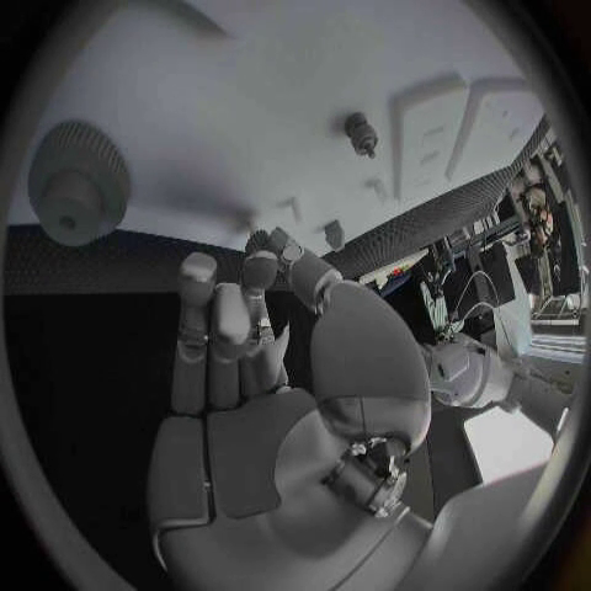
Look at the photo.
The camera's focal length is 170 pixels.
Of the spot at pixel [198, 207] and the spot at pixel [243, 222], the camera is closer to the spot at pixel [198, 207].
The direct distance between the spot at pixel [198, 207] and the spot at pixel [418, 190] works out to 21.1 cm.
From the spot at pixel [186, 193] to the spot at pixel [243, 222] it is 5.2 cm.
The spot at pixel [418, 190] has a depth from the camera of 13.7 cm.
The z-distance from the camera to the spot at pixel [346, 195] is 13.1 cm.
The spot at pixel [358, 133] sits 6.4 cm from the camera.
The spot at pixel [346, 195] and the spot at pixel [256, 131] are 9.4 cm apart.
Relative to the camera, the spot at pixel [256, 131] sits at a depth of 6.4 cm.
